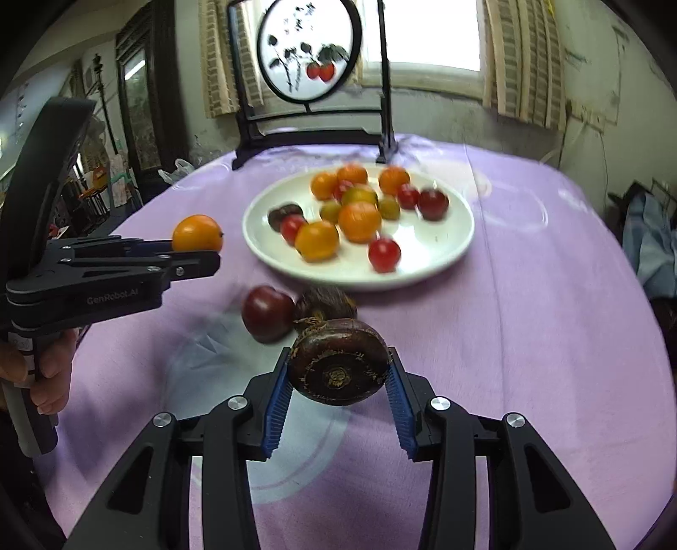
What's the distance to the dark red tomato at column 267, row 312 from the camera position?
(A) 0.29 meters
(B) 0.18 meters
(C) 0.12 meters
-> B
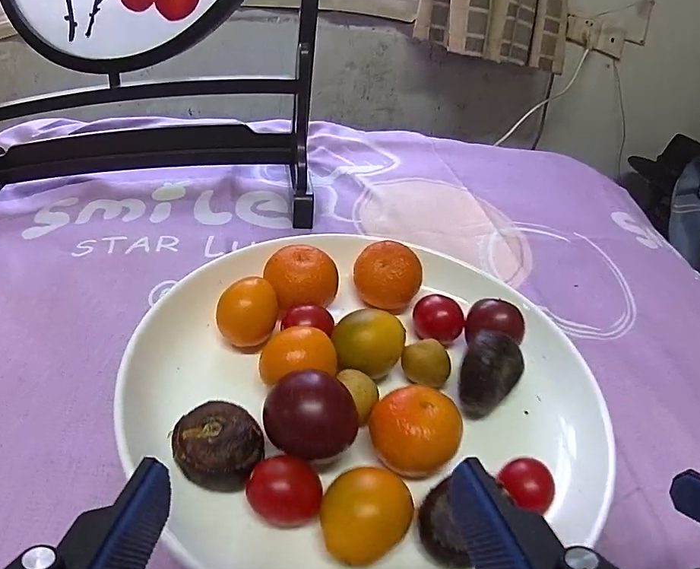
What's the distance to the dark red plum at column 309, row 413 from the camera position?
(A) 0.12 meters
(B) 0.18 meters
-> B
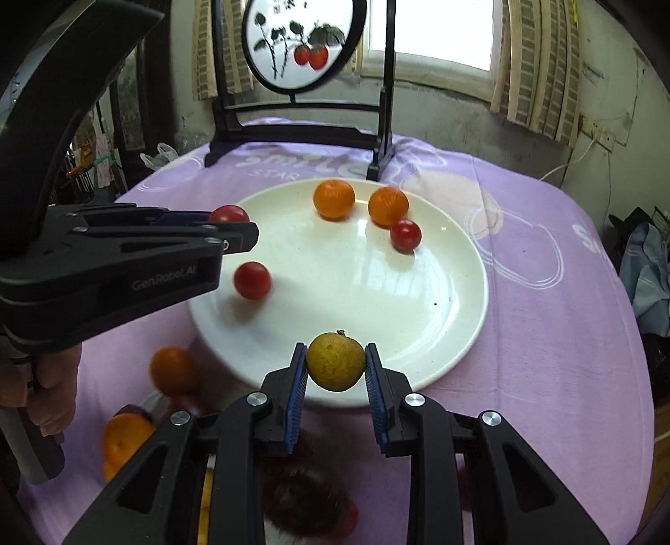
What's the distance to the spot at pixel column 484, row 108 from the camera position?
(A) 0.14 meters
(B) 0.67 meters
(C) 0.31 meters
-> B
